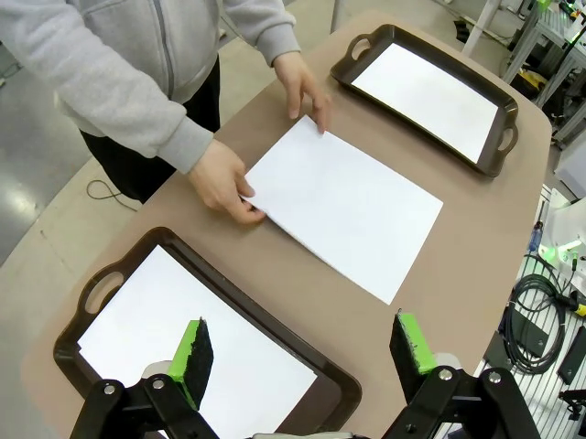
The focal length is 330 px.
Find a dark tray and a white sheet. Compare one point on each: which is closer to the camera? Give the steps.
Dark tray: pixel (349, 68), depth ≈ 63.8 cm
White sheet: pixel (346, 206), depth ≈ 53.4 cm
Depths: 53.4 < 63.8
Answer: white sheet
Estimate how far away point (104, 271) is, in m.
0.44
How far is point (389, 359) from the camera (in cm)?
45.3
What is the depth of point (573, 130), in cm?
162.7
